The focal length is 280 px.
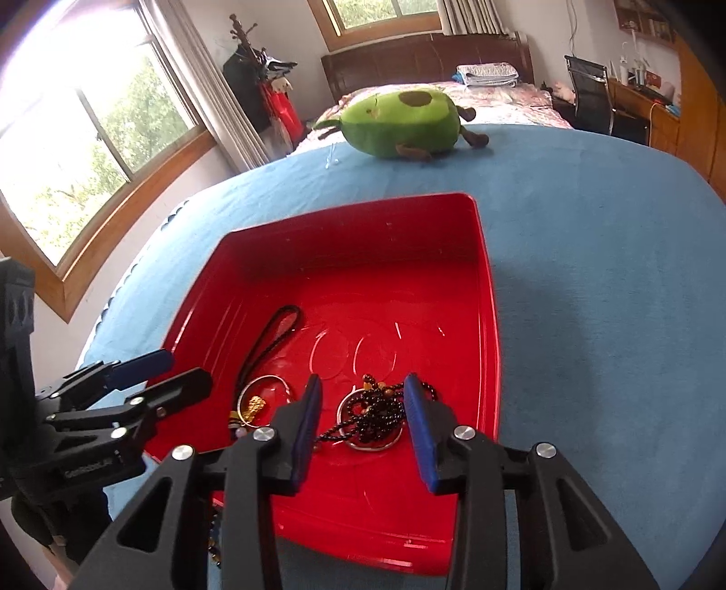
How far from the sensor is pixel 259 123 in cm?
169.8

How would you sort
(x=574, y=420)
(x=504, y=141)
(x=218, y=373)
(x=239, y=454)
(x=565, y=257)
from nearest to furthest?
(x=239, y=454) → (x=574, y=420) → (x=565, y=257) → (x=218, y=373) → (x=504, y=141)

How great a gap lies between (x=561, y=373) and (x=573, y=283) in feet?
0.273

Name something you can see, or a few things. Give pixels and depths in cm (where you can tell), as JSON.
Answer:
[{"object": "gold charm", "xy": [254, 403], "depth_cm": 21.0}, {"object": "red tray", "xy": [344, 213], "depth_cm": 22.6}, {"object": "green avocado plush", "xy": [399, 120], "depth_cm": 32.0}, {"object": "thin silver bangle", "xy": [263, 379]}, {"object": "black cord", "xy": [272, 331]}]

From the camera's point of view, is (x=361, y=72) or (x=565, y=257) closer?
(x=565, y=257)

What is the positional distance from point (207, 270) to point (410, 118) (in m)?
0.321

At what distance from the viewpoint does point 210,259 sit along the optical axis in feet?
0.821

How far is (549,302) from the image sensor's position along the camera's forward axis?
184 millimetres

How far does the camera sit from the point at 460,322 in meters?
0.204

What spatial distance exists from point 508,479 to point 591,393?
0.136 meters

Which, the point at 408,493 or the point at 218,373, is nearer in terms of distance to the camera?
the point at 408,493

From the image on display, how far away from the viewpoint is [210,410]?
0.223 m

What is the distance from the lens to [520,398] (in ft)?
0.511

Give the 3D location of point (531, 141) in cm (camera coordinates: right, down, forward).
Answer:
(27.1, -27.1, 32.5)

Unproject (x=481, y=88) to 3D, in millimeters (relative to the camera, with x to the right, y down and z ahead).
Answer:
(836, -1554, 1361)

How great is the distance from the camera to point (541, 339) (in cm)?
17.2

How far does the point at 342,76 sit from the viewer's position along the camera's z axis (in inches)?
72.26

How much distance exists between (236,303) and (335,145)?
0.403m
